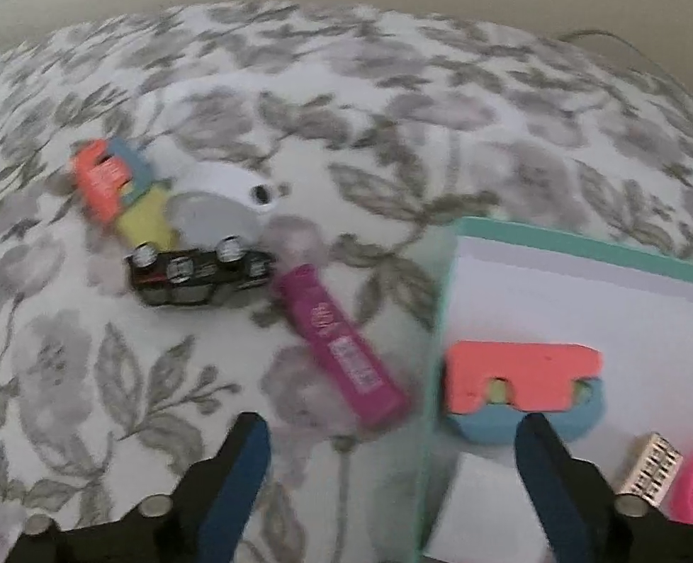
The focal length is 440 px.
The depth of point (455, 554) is 12.5 cm.
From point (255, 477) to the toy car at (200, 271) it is 11.1 cm.
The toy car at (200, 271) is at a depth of 18.4 cm.
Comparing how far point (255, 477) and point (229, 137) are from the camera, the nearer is point (255, 477).
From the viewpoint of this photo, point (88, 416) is 18.0 cm away.
